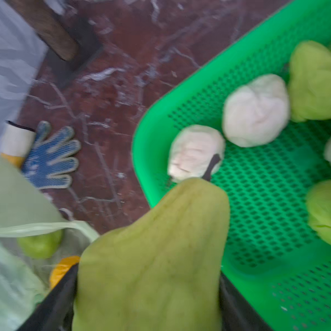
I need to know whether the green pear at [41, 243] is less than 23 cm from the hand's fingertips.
No
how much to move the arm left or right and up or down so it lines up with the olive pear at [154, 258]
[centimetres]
Right 0.4 cm / up 2.0 cm
